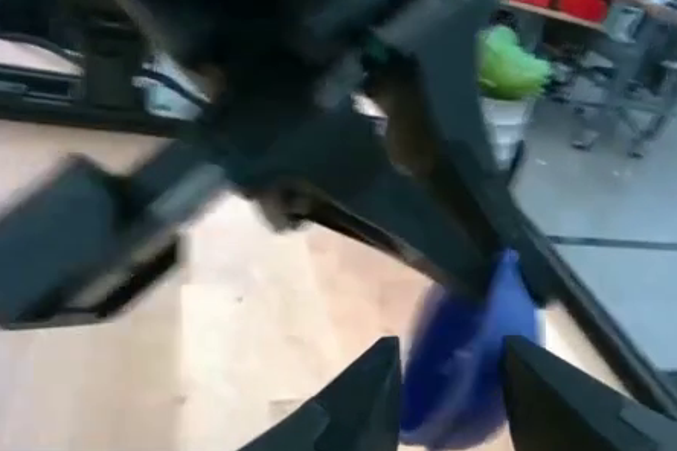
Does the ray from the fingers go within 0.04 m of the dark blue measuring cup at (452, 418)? yes
